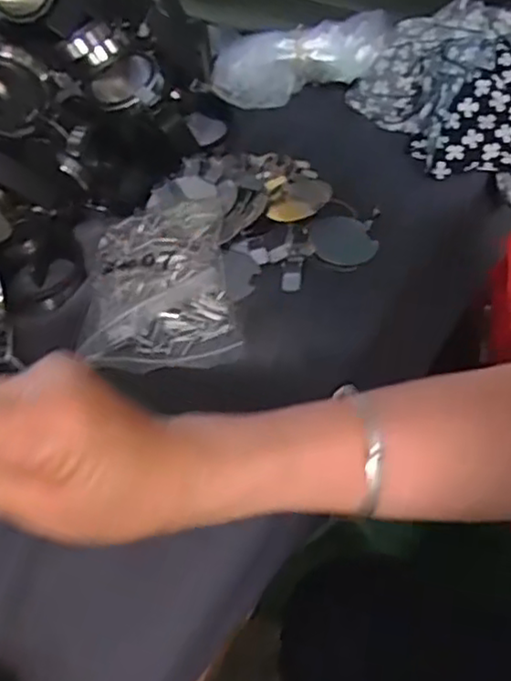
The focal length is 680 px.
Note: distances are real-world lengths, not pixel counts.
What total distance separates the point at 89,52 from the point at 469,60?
0.34 meters

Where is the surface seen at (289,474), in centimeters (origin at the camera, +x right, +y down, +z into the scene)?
(1.6, 6.0, 31.8)

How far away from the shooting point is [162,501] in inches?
11.56

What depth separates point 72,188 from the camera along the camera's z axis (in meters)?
0.56

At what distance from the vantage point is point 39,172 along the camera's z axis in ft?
1.80

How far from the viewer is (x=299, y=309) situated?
1.600ft

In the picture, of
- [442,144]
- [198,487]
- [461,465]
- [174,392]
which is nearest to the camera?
[198,487]

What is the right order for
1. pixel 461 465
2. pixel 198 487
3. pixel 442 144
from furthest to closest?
pixel 442 144 → pixel 461 465 → pixel 198 487

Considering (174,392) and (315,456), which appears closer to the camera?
(315,456)

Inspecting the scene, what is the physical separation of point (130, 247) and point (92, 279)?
0.04 m

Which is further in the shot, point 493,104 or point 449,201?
point 449,201

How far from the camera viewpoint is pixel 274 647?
0.61 meters

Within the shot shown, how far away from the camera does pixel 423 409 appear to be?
340 millimetres

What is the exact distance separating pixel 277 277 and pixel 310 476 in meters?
0.23

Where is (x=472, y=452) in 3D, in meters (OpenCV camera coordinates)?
(0.106, 0.054, 0.334)

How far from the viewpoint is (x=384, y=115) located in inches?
26.11

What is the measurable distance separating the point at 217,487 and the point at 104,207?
1.131 ft

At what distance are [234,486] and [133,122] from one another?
0.39m

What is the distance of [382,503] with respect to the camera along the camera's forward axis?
339mm

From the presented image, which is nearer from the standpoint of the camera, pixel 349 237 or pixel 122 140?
pixel 349 237

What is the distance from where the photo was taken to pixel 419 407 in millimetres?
343

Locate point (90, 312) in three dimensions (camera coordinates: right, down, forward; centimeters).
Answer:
(-12.5, -2.2, 52.9)

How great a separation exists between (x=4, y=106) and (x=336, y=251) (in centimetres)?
31.0
